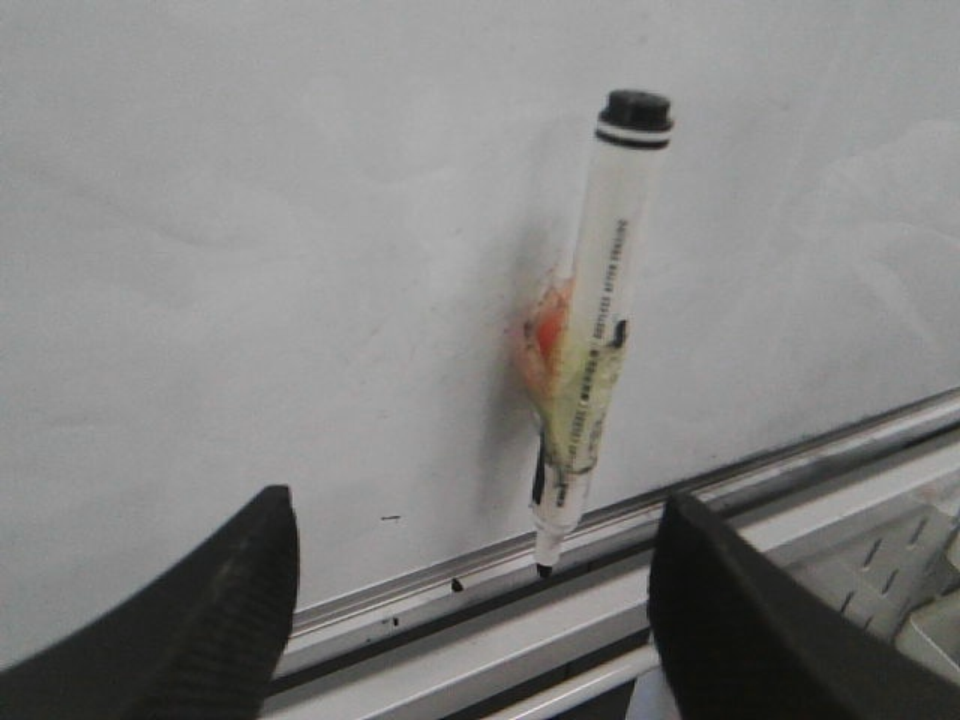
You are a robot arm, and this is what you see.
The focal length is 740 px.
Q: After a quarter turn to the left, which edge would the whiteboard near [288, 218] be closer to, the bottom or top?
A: Bottom.
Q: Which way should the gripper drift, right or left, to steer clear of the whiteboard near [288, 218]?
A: Right.
